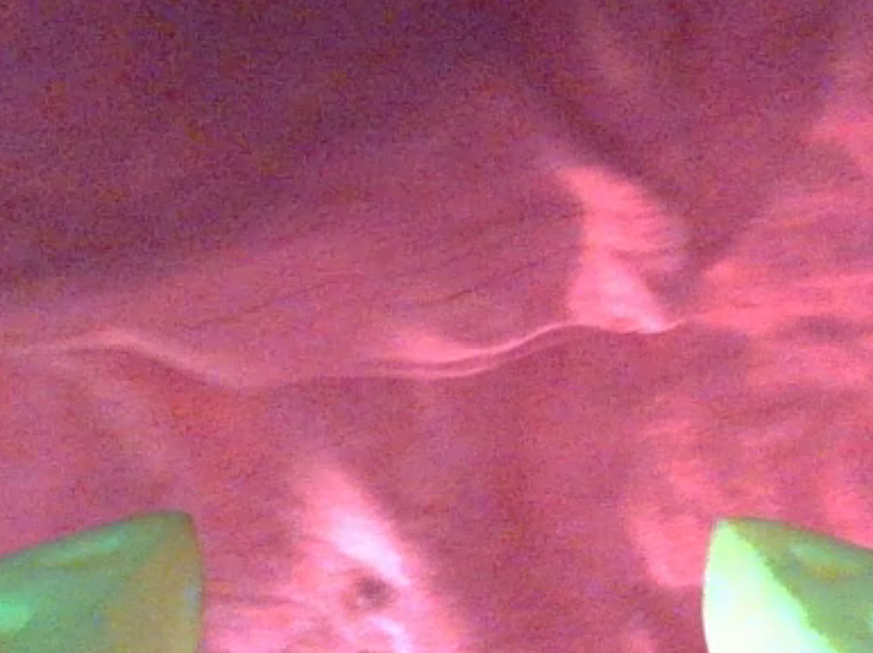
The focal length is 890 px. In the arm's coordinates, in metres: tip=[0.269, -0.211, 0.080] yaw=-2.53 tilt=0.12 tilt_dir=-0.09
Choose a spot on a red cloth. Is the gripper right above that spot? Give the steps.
Red cloth: at (465, 150)
Where the gripper would land: (489, 282)
Offset right in the picture ≈ -0.005 m
Offset up in the picture ≈ 0.024 m
Picture right, in the arm's axes = (cos(yaw), sin(yaw)) = (cos(-2.53), sin(-2.53)) = (-0.819, -0.574)
Picture up, in the arm's axes = (-sin(yaw), cos(yaw)) = (0.574, -0.819)
Move = offset right · picture right + offset up · picture up = -0.005 · (-0.819, -0.574) + 0.024 · (0.574, -0.819) = (0.018, -0.017) m
Goal = tip + move = (0.269, -0.211) + (0.018, -0.017) = (0.287, -0.228) m
Length of the move = √(0.018² + (-0.017)²) = 0.025 m
Lined up (within 0.02 m)? 0.025 ≥ 0.02, so no
